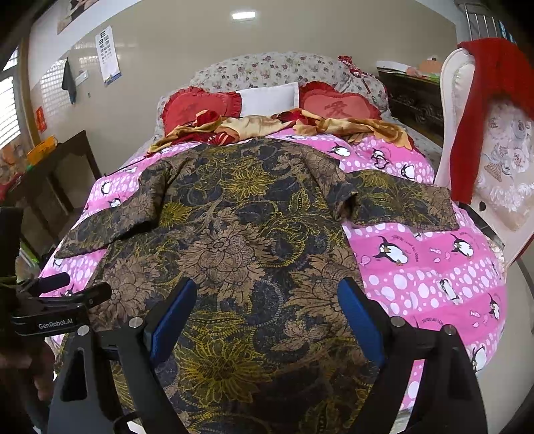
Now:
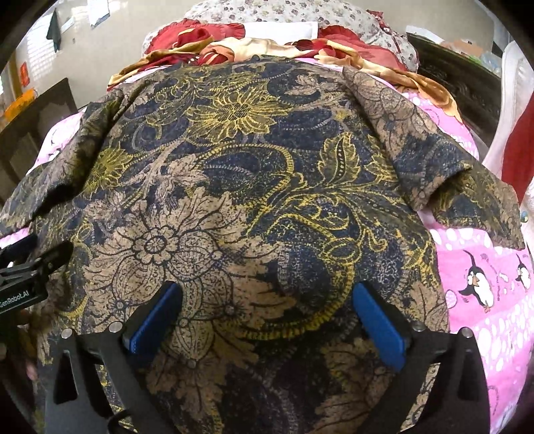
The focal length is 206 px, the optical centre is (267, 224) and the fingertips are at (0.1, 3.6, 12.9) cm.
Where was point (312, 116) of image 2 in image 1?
[286, 182]
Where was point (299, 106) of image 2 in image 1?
[279, 177]
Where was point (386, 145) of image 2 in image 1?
[323, 191]
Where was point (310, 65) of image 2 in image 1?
[287, 143]
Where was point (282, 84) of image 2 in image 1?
[270, 163]
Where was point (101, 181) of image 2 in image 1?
[173, 221]
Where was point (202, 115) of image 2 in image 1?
[229, 185]
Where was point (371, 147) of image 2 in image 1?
[316, 193]
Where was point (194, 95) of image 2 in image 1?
[221, 171]
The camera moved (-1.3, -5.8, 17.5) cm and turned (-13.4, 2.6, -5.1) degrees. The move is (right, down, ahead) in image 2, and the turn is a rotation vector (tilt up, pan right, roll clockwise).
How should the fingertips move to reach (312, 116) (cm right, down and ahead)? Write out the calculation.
Match in image 1: (286, 182)
Lens distortion: too large to triangulate
Depth: about 16.8 cm
Right of the camera: about 4.1 cm
Down from the camera: about -9.9 cm
Offset = (right, down, depth) - fingertips = (4.1, -9.9, 16.8) - (0.1, 3.6, 12.9) = (4.0, -13.5, 3.9) cm
Is that point where the fingertips would close? no
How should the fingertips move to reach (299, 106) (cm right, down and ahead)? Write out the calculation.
Match in image 1: (279, 177)
Lens distortion: too large to triangulate
Depth: about 17.4 cm
Right of the camera: about 3.1 cm
Down from the camera: about -11.3 cm
Offset = (right, down, depth) - fingertips = (3.1, -11.3, 17.4) - (0.1, 3.6, 12.9) = (3.0, -14.9, 4.5) cm
Is that point where the fingertips would close? no
